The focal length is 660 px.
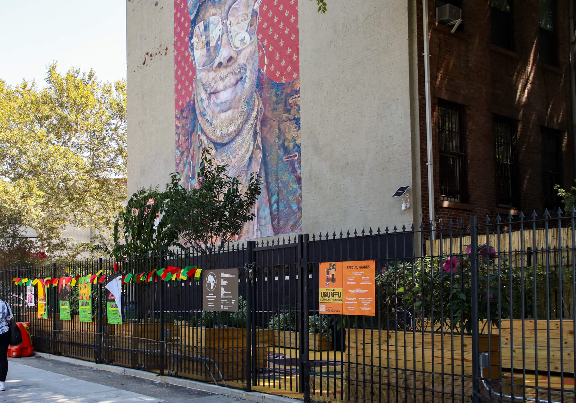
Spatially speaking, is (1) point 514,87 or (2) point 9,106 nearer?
(1) point 514,87

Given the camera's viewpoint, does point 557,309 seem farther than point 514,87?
No

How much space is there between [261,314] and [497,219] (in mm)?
4637

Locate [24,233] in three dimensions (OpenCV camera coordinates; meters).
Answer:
(-13.89, 1.71, 35.19)

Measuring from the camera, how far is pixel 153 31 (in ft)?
84.5

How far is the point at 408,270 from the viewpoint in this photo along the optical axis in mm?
8452

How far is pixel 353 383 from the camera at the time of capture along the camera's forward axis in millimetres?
9071

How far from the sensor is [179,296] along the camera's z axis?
1277 cm

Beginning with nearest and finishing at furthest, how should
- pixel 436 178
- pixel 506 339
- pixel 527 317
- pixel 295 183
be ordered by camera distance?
pixel 506 339 < pixel 527 317 < pixel 436 178 < pixel 295 183

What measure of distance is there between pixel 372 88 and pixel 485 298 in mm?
9056

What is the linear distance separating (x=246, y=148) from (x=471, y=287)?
43.1 feet

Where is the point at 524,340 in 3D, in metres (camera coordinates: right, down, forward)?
(2.54, 1.49, 7.01)

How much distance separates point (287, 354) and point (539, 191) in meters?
8.94

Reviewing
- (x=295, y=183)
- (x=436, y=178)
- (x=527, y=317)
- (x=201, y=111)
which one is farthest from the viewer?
(x=201, y=111)

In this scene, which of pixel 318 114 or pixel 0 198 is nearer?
pixel 318 114

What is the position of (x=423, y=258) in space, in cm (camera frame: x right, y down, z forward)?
(165, 69, 798)

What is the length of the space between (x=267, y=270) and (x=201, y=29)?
44.8ft

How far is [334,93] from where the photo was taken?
17.0 m

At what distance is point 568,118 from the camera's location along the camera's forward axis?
60.8 feet

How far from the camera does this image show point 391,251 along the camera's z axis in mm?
14869

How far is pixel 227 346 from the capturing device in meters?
11.5

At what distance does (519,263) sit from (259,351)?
5.29 m

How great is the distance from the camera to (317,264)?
37.0 feet
